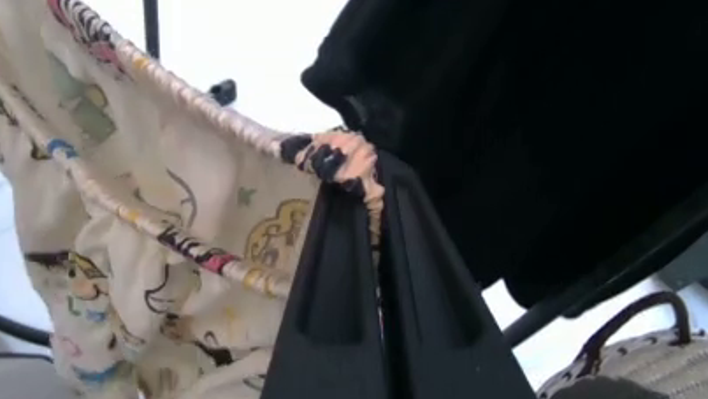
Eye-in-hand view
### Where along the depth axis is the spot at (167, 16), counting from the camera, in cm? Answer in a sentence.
Measured from the camera, the spot at (167, 16) is 125.5 cm away.

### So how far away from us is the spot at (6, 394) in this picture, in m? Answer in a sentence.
In camera coordinates, the spot at (6, 394) has a depth of 0.618 m.

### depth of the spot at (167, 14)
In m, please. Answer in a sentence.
Measured from the camera, the spot at (167, 14) is 1.255 m away.

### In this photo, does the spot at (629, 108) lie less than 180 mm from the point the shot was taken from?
nope

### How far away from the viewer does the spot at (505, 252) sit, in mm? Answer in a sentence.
The spot at (505, 252) has a depth from the camera of 562 mm.

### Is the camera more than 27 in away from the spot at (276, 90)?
yep

